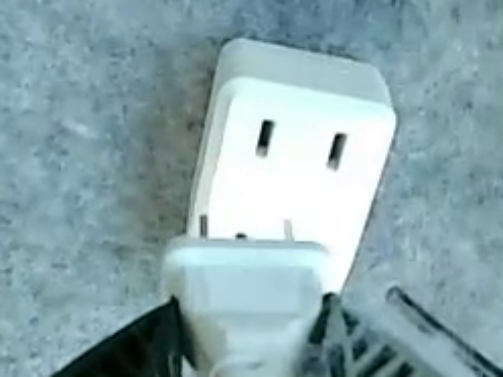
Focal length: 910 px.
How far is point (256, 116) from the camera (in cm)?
14.6
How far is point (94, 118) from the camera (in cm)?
16.7
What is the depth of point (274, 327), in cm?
12.3
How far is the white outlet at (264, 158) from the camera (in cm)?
15.4
